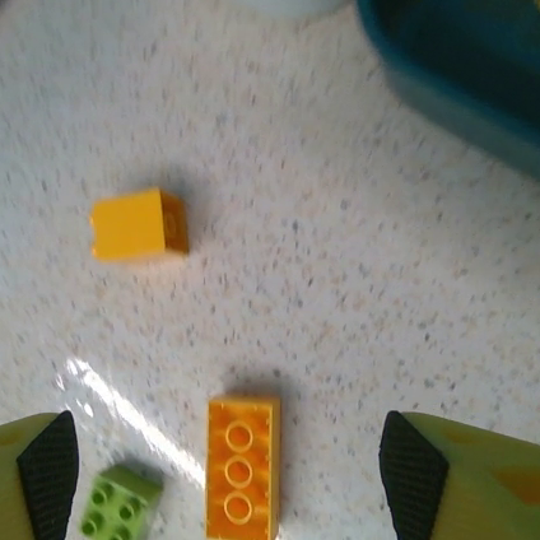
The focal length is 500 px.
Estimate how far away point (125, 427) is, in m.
0.271
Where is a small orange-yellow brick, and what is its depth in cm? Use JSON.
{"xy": [139, 223], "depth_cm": 24.7}
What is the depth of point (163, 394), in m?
0.266
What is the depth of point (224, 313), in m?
0.261
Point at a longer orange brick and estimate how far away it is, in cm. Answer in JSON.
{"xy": [243, 466], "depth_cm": 22.9}
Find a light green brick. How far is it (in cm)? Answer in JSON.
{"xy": [119, 504], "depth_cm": 24.4}
